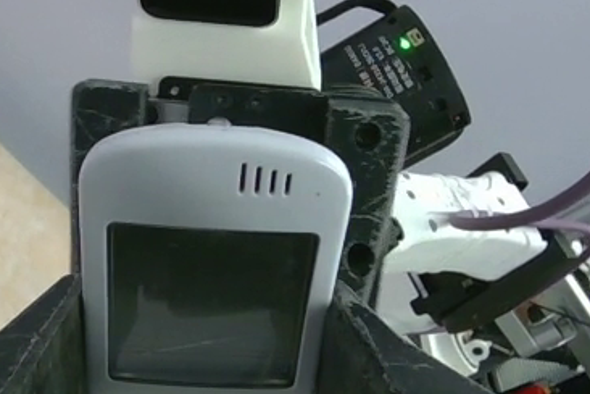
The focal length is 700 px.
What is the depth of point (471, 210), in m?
0.446
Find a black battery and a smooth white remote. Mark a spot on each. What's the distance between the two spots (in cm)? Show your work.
Black battery: pixel (386, 60), depth ≈ 28.1 cm
Smooth white remote: pixel (215, 202), depth ≈ 12.2 cm
Offset in the image plane ≈ 9.3 cm
Depth offset = 28.1 - 12.2 = 15.9 cm
Distance = √(offset in the image plane² + depth offset²) = √(9.3² + 15.9²) = 18.4 cm
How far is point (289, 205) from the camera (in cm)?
12.2
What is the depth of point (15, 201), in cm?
78.2
